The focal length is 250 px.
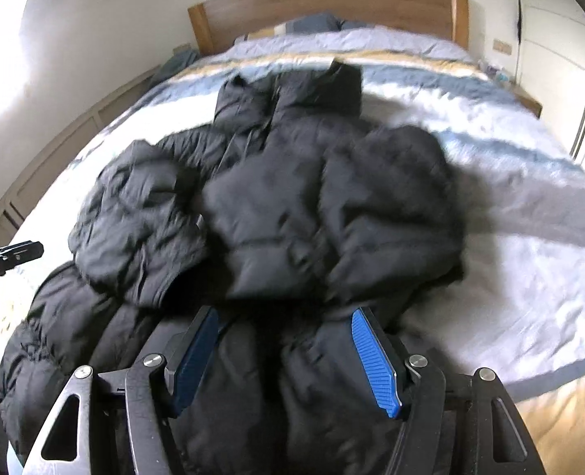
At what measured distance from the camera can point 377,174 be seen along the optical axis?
21.2 centimetres

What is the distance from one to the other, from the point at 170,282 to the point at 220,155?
246 millimetres

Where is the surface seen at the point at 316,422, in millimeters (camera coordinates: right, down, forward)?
(17, 119, 132)

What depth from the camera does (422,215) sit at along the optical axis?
0.609 ft

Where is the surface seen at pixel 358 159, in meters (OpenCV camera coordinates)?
(0.061, -0.073, 0.222)

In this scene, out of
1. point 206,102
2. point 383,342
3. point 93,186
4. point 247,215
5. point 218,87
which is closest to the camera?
point 383,342

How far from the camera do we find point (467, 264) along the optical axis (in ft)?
0.738

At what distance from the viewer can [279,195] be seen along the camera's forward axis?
206 mm

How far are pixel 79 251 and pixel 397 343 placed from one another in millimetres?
333

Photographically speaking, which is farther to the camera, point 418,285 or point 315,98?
point 315,98

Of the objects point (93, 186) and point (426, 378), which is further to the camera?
point (93, 186)

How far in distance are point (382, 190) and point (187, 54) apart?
182.6cm

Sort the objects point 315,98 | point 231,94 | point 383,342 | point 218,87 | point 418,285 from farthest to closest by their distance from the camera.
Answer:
point 218,87 → point 231,94 → point 315,98 → point 418,285 → point 383,342

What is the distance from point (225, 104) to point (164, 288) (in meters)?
0.430

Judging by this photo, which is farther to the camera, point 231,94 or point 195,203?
point 231,94

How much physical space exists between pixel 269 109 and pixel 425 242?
0.377 m

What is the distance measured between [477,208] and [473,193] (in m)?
0.031

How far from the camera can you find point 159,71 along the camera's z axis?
1.375 meters

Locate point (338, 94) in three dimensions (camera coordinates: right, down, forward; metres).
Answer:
(0.084, -0.261, 0.404)

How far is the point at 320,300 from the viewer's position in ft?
0.597

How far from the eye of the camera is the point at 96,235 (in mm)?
225

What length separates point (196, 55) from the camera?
1291 mm

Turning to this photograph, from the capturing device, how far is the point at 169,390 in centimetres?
5.8
